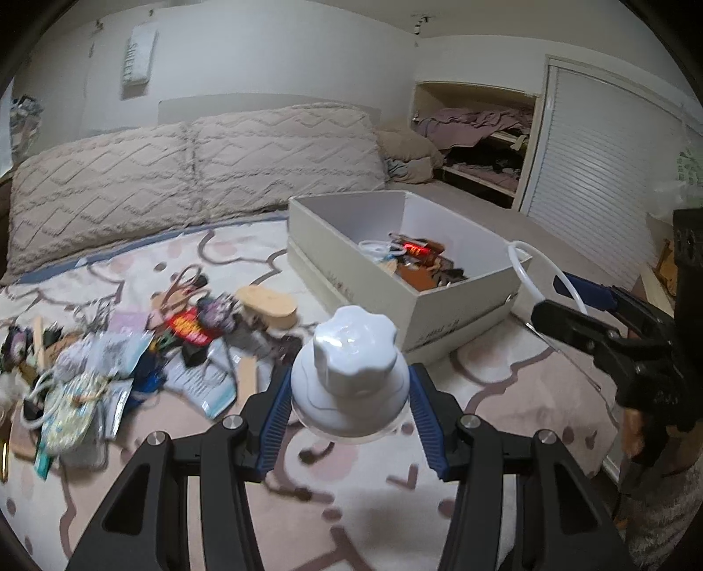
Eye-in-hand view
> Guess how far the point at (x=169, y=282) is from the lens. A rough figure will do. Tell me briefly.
I'd say 0.37m.
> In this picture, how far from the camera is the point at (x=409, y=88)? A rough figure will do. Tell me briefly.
It's 1.22m away.
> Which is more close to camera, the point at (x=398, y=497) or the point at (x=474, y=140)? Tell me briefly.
Going with the point at (x=398, y=497).
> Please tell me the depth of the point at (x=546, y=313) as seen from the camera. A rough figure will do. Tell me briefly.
Roughly 0.11m.
